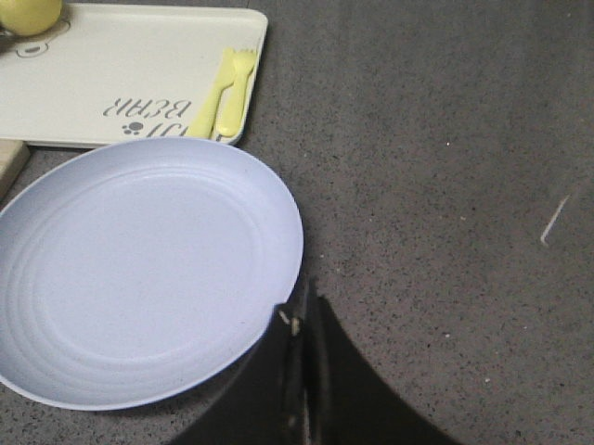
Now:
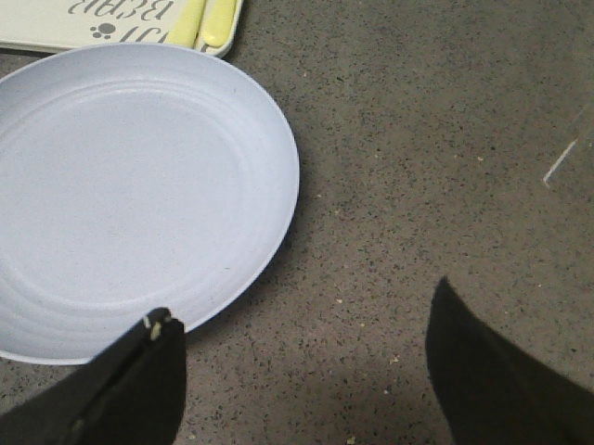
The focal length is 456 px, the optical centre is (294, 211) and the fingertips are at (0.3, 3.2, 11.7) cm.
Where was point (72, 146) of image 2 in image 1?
[107, 225]
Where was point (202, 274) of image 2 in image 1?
[221, 329]
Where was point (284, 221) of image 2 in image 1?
[291, 279]
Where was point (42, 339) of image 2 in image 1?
[80, 391]
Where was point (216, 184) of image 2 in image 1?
[231, 251]
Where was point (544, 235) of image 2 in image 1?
[525, 282]
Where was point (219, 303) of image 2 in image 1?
[236, 353]
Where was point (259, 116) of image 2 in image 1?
[267, 191]
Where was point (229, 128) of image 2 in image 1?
[242, 202]
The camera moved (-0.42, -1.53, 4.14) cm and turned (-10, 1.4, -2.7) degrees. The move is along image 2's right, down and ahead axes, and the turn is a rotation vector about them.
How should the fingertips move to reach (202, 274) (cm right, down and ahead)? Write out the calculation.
Same point in image 1: (221, 329)
Lens distortion: small
Without the rotation = (221, 329) rotated by (10, -1.4, 2.7) degrees = (208, 244)
Shift in y = 244 − 274 = -30 px
Pixels from centre = 244 − 211 = 33 px
Depth = (focal length × move down − pixels from centre × move ahead) ÷ shift = (456 × (-1.53) − 33 × 4.14) ÷ (-30) = (-697.68 − 136.62) ÷ (-30) = -834.3 ÷ (-30) = 27.8 cm
Right of the camera = (x − centre x) × depth ÷ focal length = (202 − 294) × 27.8 ÷ 456 = -5.6 cm
Down from the camera = (y − centre y) × depth ÷ focal length = (274 − 211) × 27.8 ÷ 456 = 3.8 cm
From the fingertips = (right, down, depth) − fingertips = (-5.6, 3.8, 27.8) − (0.3, 3.2, 11.7) = (-5.9, 0.6, 16.1) cm
Is that point where the fingertips would close? no
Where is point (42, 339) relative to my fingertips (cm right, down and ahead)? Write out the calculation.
Same point in image 1: (80, 391)
Lens distortion: small
Without the rotation = (80, 391) rotated by (10, -1.4, 2.7) degrees = (71, 296)
Shift in y = 296 − 339 = -43 px
Pixels from centre = 296 − 211 = 85 px
Depth = (focal length × move down − pixels from centre × move ahead) ÷ shift = (456 × (-1.53) − 85 × 4.14) ÷ (-43) = (-697.68 − 351.9) ÷ (-43) = -1049.58 ÷ (-43) = 24.4 cm
Right of the camera ≈ -13.3 cm
Down from the camera ≈ 6.8 cm
From the fingertips = (right, down, depth) − fingertips = (-13.3, 6.8, 24.4) − (0.3, 3.2, 11.7) = (-13.6, 3.6, 12.7) cm
Is that point where the fingertips would close? no
